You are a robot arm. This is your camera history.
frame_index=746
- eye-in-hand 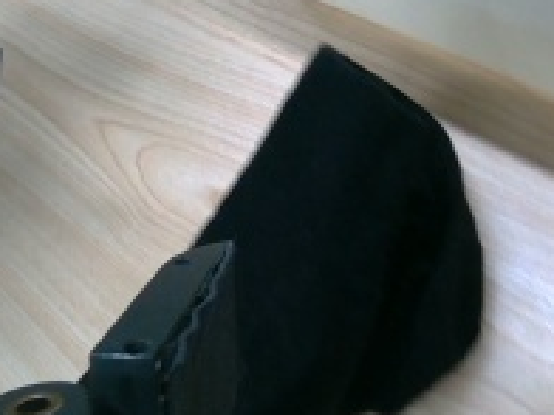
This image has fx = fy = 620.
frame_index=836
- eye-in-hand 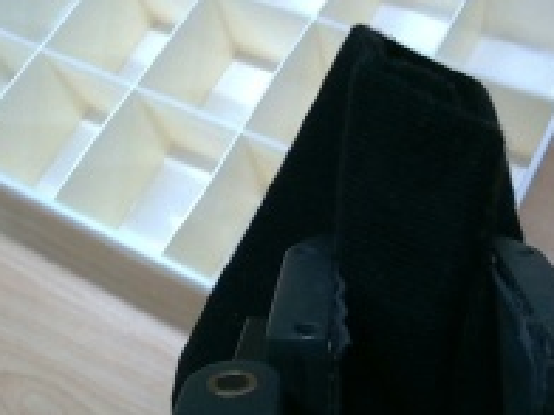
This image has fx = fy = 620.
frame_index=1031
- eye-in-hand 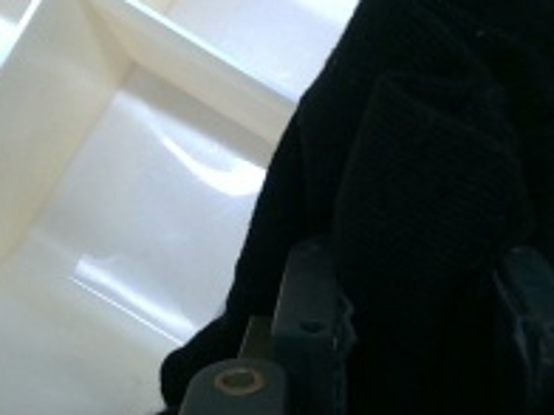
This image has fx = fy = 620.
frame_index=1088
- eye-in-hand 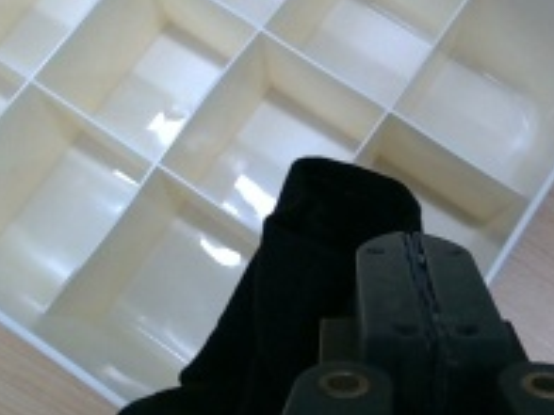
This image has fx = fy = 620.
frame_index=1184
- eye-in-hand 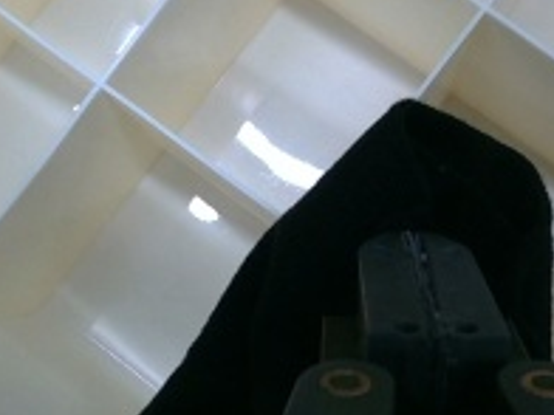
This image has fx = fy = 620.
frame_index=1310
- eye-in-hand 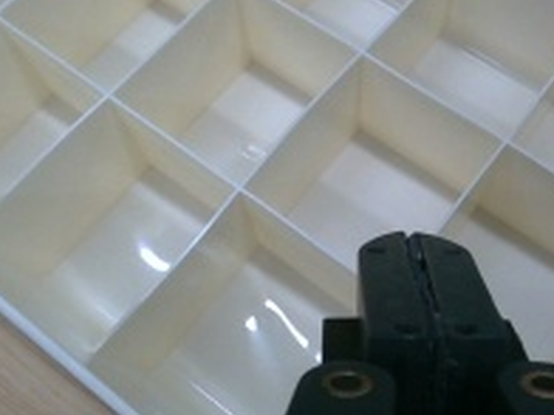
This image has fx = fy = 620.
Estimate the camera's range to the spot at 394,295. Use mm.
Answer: 92 mm from the camera.
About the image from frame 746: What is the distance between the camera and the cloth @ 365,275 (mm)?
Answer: About 177 mm from the camera.
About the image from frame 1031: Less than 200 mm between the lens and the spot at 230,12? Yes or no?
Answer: yes
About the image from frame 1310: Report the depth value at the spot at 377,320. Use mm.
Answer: The spot at 377,320 sits about 85 mm away.
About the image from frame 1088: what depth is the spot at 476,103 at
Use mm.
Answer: The depth is 266 mm.
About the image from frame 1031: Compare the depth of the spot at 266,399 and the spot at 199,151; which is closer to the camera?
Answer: The closer one is the spot at 266,399.
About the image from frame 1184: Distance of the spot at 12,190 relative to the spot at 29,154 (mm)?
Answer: About 12 mm, straight-line.
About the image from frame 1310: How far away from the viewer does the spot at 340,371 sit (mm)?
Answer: Estimated at 75 mm.
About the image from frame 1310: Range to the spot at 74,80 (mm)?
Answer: The spot at 74,80 sits about 223 mm away.
